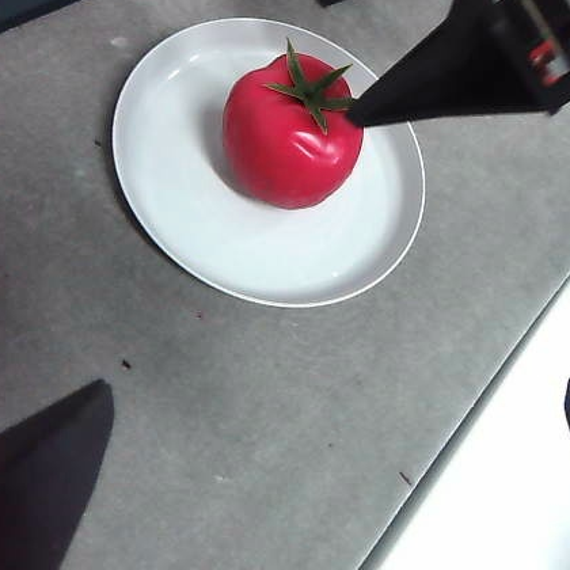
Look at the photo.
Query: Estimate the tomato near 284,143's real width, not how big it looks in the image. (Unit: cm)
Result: 7.5 centimeters.
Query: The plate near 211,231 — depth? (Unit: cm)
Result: 34.2 centimeters.
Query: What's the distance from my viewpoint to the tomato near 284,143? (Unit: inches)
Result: 12.3 inches.
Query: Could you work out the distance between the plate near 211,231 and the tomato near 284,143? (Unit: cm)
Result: 6.9 centimeters.
